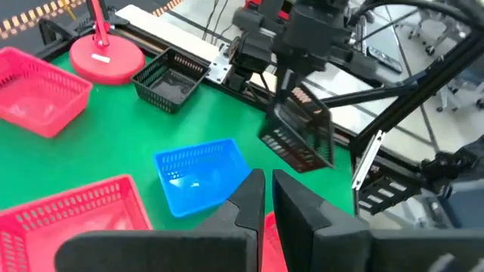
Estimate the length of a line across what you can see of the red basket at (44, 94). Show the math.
Actual span: about 11.8 cm
Opposite edges: (21, 126), (49, 63)
Apparent span = sqrt((49 - 21)^2 + (126 - 63)^2) = 69 px
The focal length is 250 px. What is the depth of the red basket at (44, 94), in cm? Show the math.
Depth = focal length * actual span / apparent span = 250 * 11.8 / 69 = 42.8 cm
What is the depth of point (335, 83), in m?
2.53
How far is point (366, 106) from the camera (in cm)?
256.3
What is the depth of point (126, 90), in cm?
52.1
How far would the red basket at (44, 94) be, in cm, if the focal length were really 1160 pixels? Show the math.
Depth = focal length * actual span / apparent span = 1160 * 11.8 / 69 = 198.4 cm
